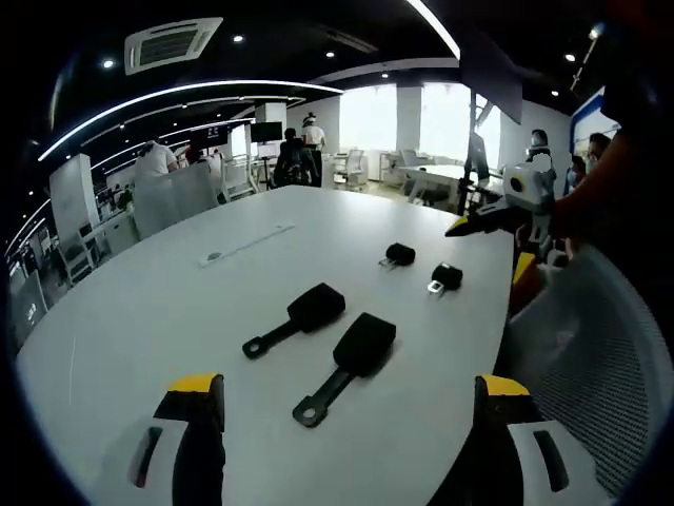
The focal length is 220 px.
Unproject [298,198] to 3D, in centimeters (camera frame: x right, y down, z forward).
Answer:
(-23.2, -33.9, 101.9)

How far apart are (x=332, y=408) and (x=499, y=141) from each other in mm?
4706

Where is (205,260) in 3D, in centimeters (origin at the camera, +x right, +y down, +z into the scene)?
(-36.2, -2.1, 49.1)

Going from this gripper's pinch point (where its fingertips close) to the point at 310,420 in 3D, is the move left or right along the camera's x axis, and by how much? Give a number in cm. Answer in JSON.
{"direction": "left", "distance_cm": 4.2}

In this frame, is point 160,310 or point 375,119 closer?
point 160,310

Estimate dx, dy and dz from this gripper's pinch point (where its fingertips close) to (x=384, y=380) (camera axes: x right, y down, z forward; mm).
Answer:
(43, 76, 130)

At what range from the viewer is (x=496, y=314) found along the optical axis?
33.6cm

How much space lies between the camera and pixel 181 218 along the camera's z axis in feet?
2.754

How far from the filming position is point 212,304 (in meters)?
0.354

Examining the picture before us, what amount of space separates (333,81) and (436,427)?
21.191ft

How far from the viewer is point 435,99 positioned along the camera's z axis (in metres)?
3.484

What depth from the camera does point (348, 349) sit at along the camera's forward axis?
0.840 ft

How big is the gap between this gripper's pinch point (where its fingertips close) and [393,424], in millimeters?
141

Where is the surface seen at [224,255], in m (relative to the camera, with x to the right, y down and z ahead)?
(-0.313, -0.035, 0.513)

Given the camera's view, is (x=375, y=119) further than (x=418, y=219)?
Yes

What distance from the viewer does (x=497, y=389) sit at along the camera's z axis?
0.250ft

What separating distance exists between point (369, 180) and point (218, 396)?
5384mm

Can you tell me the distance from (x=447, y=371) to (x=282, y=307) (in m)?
0.271

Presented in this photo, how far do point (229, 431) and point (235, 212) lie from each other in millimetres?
879

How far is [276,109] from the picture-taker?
470.4cm

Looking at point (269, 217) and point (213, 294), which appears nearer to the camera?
point (213, 294)

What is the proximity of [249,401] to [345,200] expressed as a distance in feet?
2.950

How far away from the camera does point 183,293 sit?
0.374 m

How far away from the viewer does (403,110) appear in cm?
401.0

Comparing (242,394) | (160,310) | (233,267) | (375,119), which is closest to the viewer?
(242,394)

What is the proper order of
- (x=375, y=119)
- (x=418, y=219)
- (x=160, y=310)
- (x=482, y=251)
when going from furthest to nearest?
(x=375, y=119) → (x=418, y=219) → (x=482, y=251) → (x=160, y=310)

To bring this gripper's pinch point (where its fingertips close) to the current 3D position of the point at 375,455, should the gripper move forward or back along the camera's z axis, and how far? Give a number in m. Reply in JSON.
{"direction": "forward", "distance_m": 0.047}
